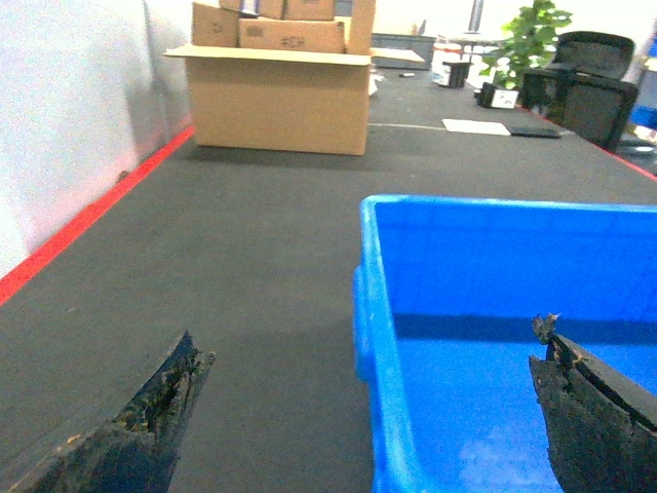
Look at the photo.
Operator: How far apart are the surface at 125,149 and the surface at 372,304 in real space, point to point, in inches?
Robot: They're about 36.6 in apart.
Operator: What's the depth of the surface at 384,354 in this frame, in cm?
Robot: Close to 27.7 cm.
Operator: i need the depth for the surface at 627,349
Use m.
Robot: Its depth is about 0.508 m.
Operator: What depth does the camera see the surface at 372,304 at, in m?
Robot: The camera is 0.322 m from the surface at 372,304.
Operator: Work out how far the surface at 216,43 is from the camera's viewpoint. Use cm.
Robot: 108.7 cm from the camera.
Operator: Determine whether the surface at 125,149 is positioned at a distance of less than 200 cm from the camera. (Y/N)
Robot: Y
